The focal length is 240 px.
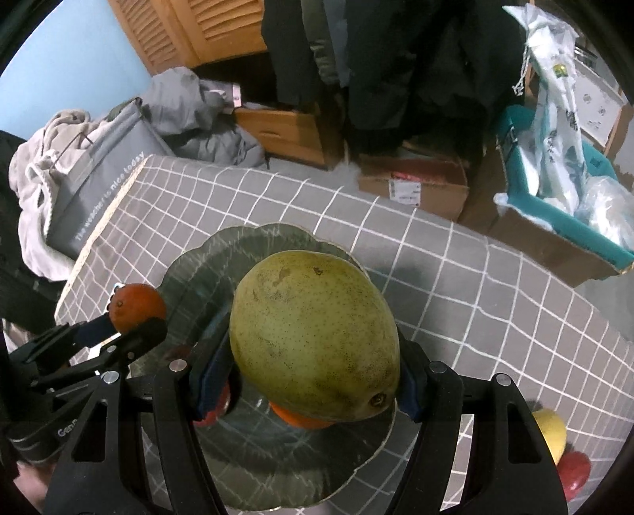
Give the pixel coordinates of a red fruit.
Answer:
(574, 471)

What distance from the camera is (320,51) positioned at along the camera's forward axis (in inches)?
12.50

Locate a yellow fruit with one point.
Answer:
[550, 432]

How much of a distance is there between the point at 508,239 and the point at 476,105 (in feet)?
0.783

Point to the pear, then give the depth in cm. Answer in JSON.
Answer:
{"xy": [317, 336], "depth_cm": 7.5}

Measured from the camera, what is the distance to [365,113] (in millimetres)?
351

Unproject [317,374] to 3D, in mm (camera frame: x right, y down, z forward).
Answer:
(3, 37, 71)

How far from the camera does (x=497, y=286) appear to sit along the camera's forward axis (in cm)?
16.0

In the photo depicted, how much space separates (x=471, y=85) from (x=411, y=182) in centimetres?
26.3

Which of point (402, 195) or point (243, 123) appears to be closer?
point (402, 195)

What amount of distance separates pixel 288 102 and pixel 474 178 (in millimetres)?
448

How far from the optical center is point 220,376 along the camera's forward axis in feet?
0.273

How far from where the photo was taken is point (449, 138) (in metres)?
0.576

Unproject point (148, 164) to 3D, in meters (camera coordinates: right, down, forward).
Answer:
(-0.301, -0.174, 0.371)

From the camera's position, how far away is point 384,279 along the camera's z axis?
0.202 m

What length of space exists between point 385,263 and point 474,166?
0.476 metres

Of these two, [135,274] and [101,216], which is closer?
[135,274]

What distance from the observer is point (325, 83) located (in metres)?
0.383

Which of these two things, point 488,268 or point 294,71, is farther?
point 294,71

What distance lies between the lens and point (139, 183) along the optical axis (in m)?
0.362
